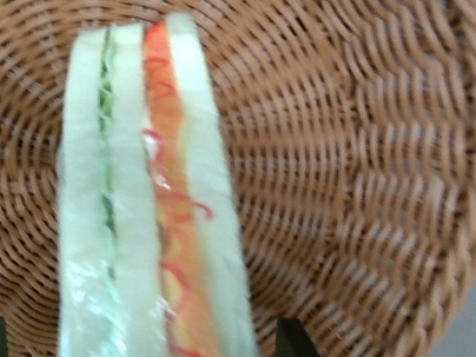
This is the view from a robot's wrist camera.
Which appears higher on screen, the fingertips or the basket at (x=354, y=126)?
the basket at (x=354, y=126)
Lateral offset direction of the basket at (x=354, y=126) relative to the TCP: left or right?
right
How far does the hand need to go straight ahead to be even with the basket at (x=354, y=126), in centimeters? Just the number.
4.7
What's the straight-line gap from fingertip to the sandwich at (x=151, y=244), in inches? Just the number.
2.1
